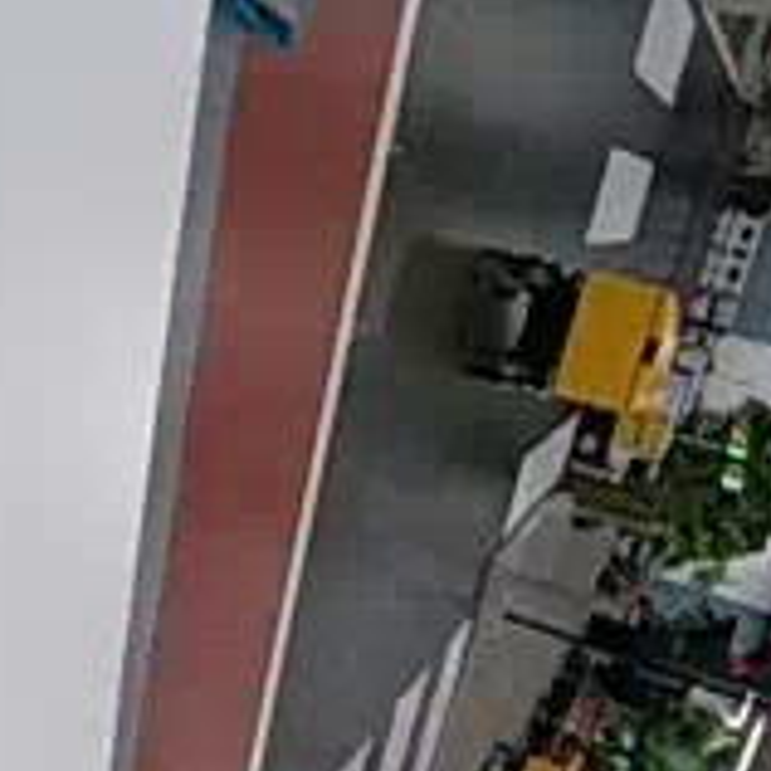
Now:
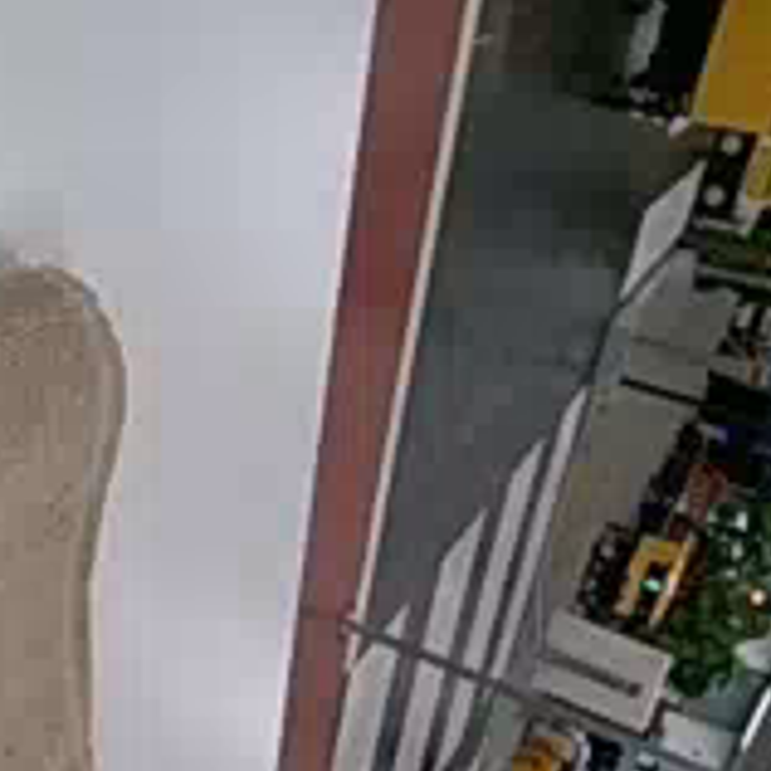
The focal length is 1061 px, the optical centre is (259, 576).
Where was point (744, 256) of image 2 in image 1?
[616, 500]
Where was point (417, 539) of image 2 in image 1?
[300, 766]
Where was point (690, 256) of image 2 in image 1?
[568, 497]
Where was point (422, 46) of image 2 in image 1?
[303, 340]
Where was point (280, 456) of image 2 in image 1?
out of view
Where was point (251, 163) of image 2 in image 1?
[17, 706]
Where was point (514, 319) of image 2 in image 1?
[396, 563]
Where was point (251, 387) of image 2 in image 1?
out of view
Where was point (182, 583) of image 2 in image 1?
out of view
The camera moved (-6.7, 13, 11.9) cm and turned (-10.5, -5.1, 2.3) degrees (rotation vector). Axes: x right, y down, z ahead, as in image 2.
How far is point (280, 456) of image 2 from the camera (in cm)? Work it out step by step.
In image 1: out of view, so can't triangulate
Depth: about 52.8 cm
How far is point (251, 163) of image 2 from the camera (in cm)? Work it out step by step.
In image 1: (17, 706)
Lens distortion: small
Corrected for the turn = (17, 706) rotated by (10.5, 5.1, -2.3) degrees = (117, 518)
Shift in y = 518 - 163 = 355 px
Pixels from centre = 518 - 576 = -58 px
Depth = (focal length * move down - pixels from centre * move ahead) / shift = (1061 * 13 - (-58) * 11.9) / 355 = (13793 - (-690.2)) / 355 = 14483.2 / 355 = 40.8 cm
